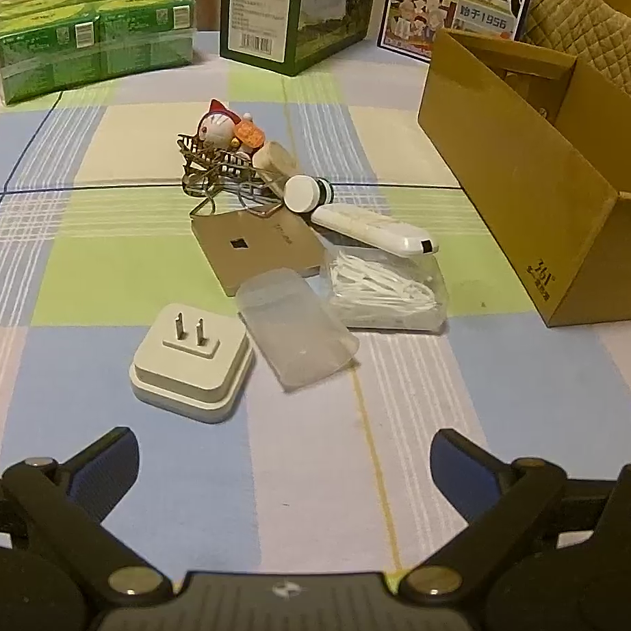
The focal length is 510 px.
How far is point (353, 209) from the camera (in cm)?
41.2
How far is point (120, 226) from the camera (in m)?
0.41
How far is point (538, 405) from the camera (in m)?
0.32
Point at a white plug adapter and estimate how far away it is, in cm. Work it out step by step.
Pixel: (193, 367)
Edges: (142, 341), (247, 376)
Apparent span = √((247 − 142)² + (376 − 341)²) = 111 px
Physical span ≈ 6.5 cm
Depth = focal length × physical span / apparent span = 510 × 6.5 / 111 = 29.9 cm
